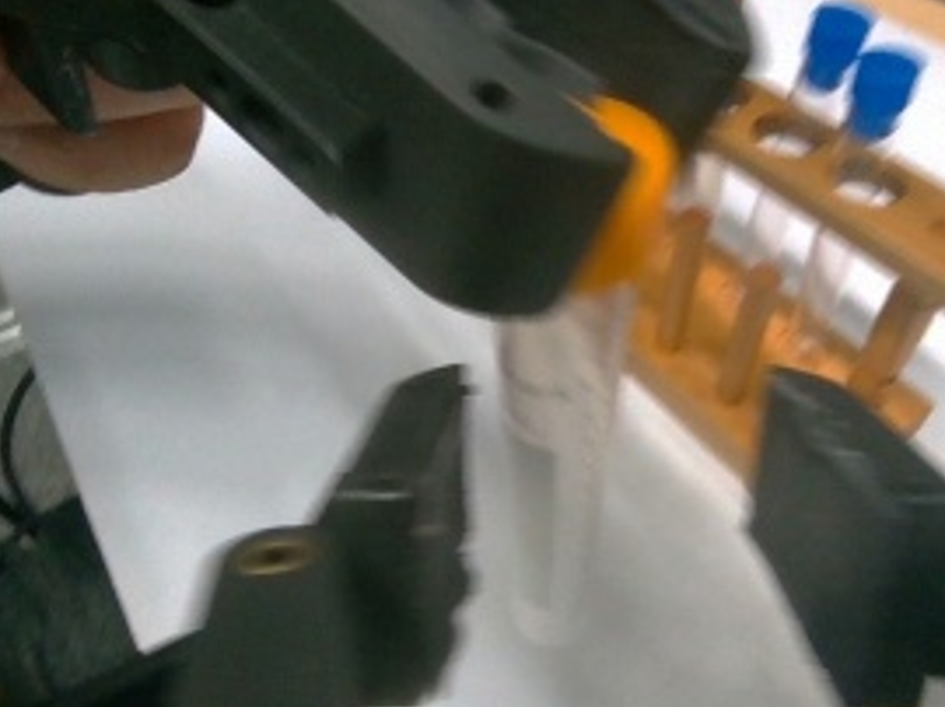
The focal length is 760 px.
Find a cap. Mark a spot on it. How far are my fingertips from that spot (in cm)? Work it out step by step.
Where the fingertips would meet: at (597, 432), depth ≈ 11.2 cm
Cap: at (887, 75), depth ≈ 18.9 cm
Ahead = object depth − fingertip depth = 18.9 − 11.2 = 7.7 cm
Right of the fingertips ≈ 7.8 cm
Down from the fingertips ≈ -8.4 cm
Distance = √(ahead² + right² + down²) = √(7.7² + 7.8² + (-8.4)²) = 13.8 cm
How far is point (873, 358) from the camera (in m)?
0.241
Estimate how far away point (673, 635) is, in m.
0.220
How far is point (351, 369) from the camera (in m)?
0.282
